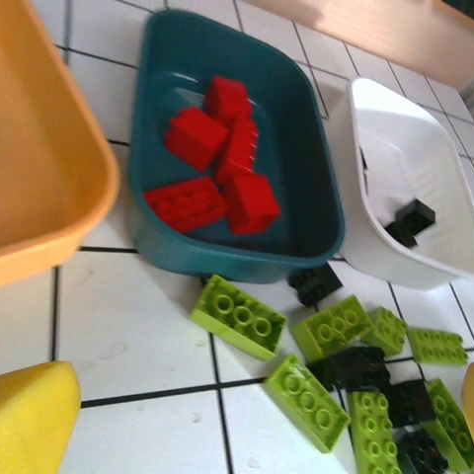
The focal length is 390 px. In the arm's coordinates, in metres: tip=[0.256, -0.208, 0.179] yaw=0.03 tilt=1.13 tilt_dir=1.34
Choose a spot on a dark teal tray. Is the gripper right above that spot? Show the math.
Dark teal tray: pixel (190, 48)
Spot straight below the gripper: (117, 451)
Gap right in the image ≈ -0.013 m (as if seen from straight overhead; perspective puts the point's pixel right of the landing spot)
Gap up in the image ≈ 0.332 m
Image right, in the arm's axes = (cos(yaw), sin(yaw)) = (cos(0.03), sin(0.03)) = (1.000, 0.030)
Image up, in the arm's axes = (-sin(yaw), cos(yaw)) = (-0.030, 1.000)
Move = gap right * image right + gap up * image up = -0.013 * (1.000, 0.030) + 0.332 * (-0.030, 1.000) = (-0.023, 0.332) m
Goal = tip + move = (0.256, -0.208) + (-0.023, 0.332) = (0.233, 0.124) m
Length of the move = sqrt((-0.023)^2 + 0.332^2) = 0.333 m
Lined up (within 0.02 m)? 0.333 >= 0.02, so no
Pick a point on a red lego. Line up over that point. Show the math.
Red lego: pixel (192, 204)
Spot straight below the gripper: (117, 451)
Gap right in the image ≈ 0.015 m
Gap up in the image ≈ 0.164 m
Image right, in the arm's axes = (cos(yaw), sin(yaw)) = (cos(0.03), sin(0.03)) = (1.000, 0.030)
Image up, in the arm's axes = (-sin(yaw), cos(yaw)) = (-0.030, 1.000)
Move = gap right * image right + gap up * image up = 0.015 * (1.000, 0.030) + 0.164 * (-0.030, 1.000) = (0.010, 0.164) m
Goal = tip + move = (0.256, -0.208) + (0.010, 0.164) = (0.266, -0.044) m
Length of the move = sqrt(0.010^2 + 0.164^2) = 0.164 m
Lined up already (within 0.02 m)? 0.164 >= 0.02, so no
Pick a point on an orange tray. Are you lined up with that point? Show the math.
Orange tray: pixel (39, 183)
Spot straight below the gripper: (117, 451)
Gap right in the image ≈ -0.087 m
Gap up in the image ≈ 0.158 m
Image right, in the arm's axes = (cos(yaw), sin(yaw)) = (cos(0.03), sin(0.03)) = (1.000, 0.030)
Image up, in the arm's axes = (-sin(yaw), cos(yaw)) = (-0.030, 1.000)
Move = gap right * image right + gap up * image up = -0.087 * (1.000, 0.030) + 0.158 * (-0.030, 1.000) = (-0.092, 0.155) m
Goal = tip + move = (0.256, -0.208) + (-0.092, 0.155) = (0.164, -0.053) m
Length of the move = sqrt((-0.092)^2 + 0.155^2) = 0.180 m
Lined up (within 0.02 m)? 0.180 >= 0.02, so no
